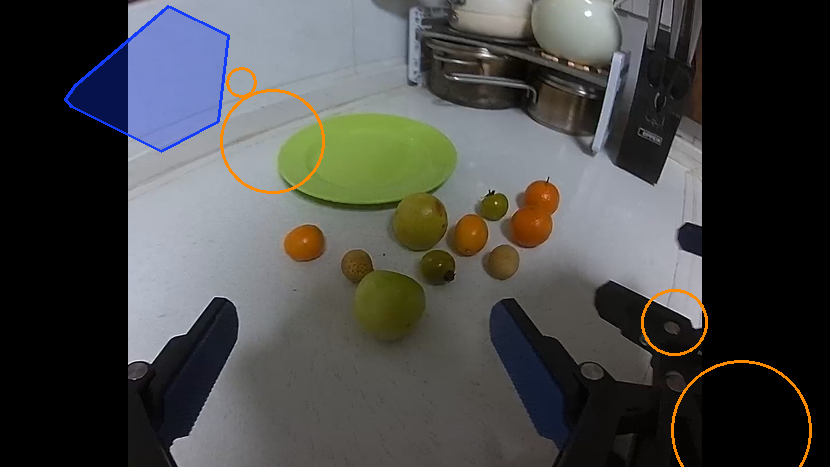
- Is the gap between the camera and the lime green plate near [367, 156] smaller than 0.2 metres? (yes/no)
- No.
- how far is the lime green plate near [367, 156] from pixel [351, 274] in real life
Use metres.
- 0.202 metres.
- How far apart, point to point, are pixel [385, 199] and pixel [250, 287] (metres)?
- 0.157 metres.
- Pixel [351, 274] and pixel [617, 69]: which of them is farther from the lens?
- Pixel [617, 69].
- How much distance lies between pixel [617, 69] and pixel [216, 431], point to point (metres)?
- 0.583 metres.
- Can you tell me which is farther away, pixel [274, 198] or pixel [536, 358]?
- Pixel [274, 198].
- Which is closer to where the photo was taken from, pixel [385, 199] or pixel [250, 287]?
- Pixel [250, 287].
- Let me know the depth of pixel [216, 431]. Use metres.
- 0.167 metres.
